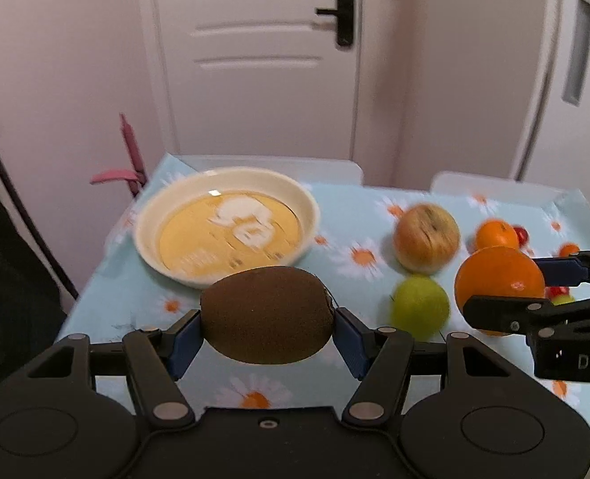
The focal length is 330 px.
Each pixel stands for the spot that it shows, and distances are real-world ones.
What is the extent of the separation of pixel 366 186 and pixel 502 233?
45.32 inches

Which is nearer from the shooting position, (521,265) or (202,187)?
(521,265)

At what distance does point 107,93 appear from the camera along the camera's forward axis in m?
0.885

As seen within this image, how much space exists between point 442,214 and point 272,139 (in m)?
1.113

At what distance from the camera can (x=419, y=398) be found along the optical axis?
0.230 m

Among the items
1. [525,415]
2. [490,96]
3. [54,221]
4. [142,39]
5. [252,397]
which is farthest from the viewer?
[142,39]

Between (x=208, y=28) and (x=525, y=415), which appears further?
(x=208, y=28)

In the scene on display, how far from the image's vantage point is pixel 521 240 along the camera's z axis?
1.158ft

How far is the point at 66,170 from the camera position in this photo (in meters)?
0.751

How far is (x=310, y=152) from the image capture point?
1.359 m

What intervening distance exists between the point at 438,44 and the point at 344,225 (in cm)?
73.7

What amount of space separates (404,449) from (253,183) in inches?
15.66

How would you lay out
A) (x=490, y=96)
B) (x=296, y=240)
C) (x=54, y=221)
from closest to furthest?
(x=296, y=240) → (x=490, y=96) → (x=54, y=221)

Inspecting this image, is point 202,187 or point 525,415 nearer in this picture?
point 525,415

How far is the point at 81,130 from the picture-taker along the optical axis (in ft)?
2.601

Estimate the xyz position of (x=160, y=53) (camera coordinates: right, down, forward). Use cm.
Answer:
(-51.7, -74.0, 108.8)

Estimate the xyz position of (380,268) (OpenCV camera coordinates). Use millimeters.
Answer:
(90, 30, 342)

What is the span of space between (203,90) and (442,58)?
90.1 cm

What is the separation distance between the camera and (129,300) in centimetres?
29.8

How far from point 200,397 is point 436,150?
2.910ft

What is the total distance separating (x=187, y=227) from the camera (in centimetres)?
37.4

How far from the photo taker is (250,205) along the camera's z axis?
408 mm

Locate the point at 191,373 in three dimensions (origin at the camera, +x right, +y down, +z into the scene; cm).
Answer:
(-8.3, 11.0, 24.6)
